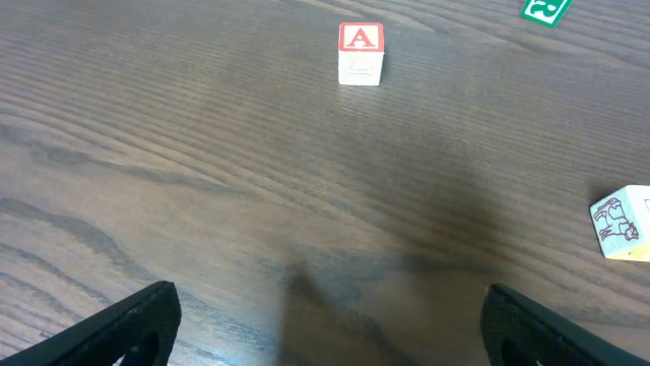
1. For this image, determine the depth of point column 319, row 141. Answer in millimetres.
219 millimetres
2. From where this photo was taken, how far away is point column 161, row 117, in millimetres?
232 millimetres
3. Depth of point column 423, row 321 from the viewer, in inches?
6.6 inches
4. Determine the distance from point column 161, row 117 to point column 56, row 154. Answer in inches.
2.8 inches
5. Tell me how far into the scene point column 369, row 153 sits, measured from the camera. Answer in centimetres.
21.4 centimetres
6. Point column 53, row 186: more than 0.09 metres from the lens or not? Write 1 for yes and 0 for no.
1
